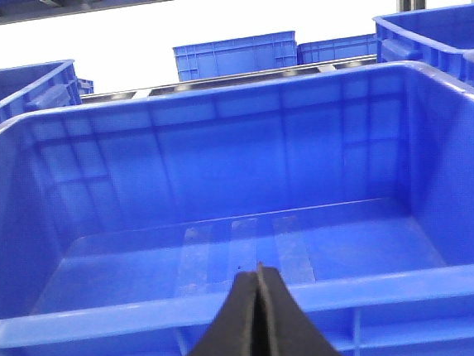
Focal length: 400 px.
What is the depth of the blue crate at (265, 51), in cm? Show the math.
Actual size: about 38.9 cm
Edges: (177, 64), (295, 47)
Apparent size = sqrt((295 - 177)^2 + (64 - 47)^2) = 119 px
Depth = focal length * actual size / apparent size = 400 * 38.9 / 119 = 130.8 cm
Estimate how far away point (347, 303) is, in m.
0.149
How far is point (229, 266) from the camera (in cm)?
41.6
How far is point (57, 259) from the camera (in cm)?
45.0
